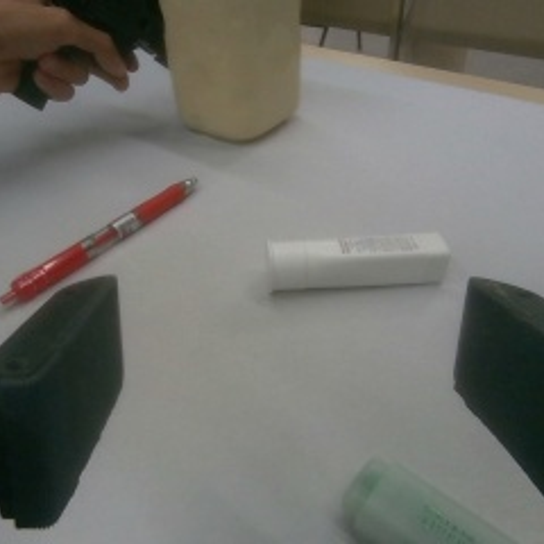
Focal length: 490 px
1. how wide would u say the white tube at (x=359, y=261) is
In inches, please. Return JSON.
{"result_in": 0.9}
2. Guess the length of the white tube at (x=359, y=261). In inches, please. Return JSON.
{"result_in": 3.4}
